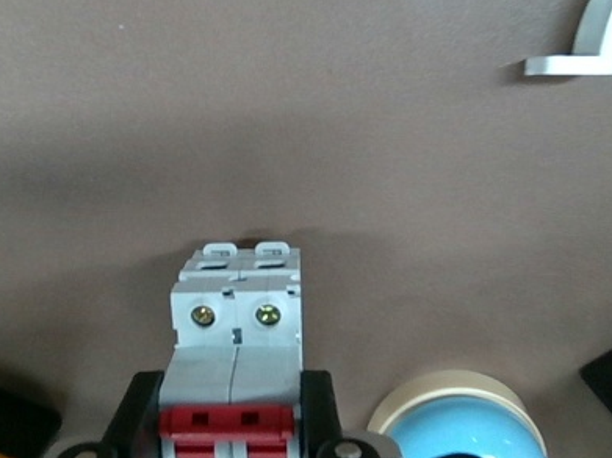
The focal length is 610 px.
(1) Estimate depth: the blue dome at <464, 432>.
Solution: 20.6 centimetres.
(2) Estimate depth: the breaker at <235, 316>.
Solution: 16.4 centimetres.
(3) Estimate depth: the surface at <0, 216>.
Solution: 21.8 centimetres.
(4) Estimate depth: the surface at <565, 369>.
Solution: 23.1 centimetres.
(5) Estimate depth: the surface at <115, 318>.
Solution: 22.9 centimetres.
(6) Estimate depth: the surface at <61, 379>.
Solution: 23.6 centimetres.
